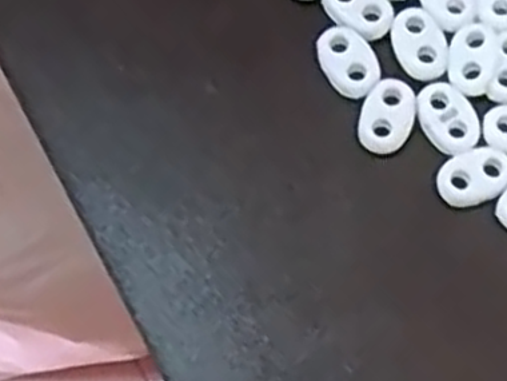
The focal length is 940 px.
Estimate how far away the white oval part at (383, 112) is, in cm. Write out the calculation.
Opposite edges: (386, 78), (386, 155)
Physical size ≈ 2.2 cm
Size in pixels = 155 − 78 = 77 px
Distance = focal length × physical size / size in pixels = 940 × 2.2 / 77 = 26.9 cm
